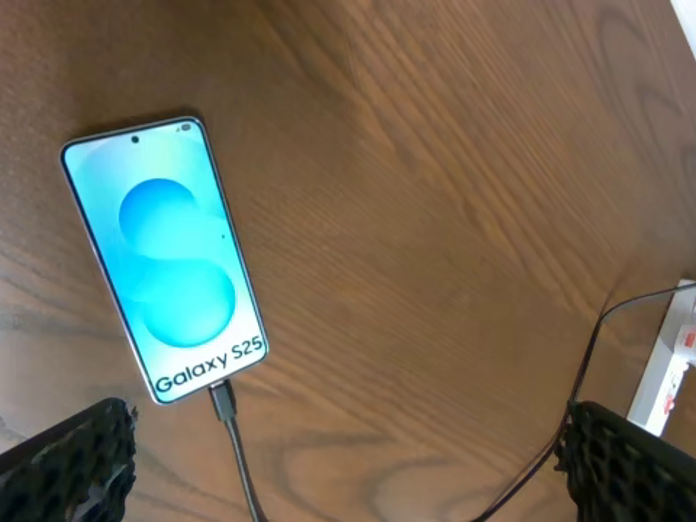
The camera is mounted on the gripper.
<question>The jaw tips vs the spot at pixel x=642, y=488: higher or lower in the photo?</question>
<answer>Higher</answer>
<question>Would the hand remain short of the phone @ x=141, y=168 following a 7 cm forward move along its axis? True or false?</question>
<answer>True</answer>
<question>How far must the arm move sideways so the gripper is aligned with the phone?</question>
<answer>Left by 10.2 cm</answer>
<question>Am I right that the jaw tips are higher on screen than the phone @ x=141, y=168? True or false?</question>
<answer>False</answer>
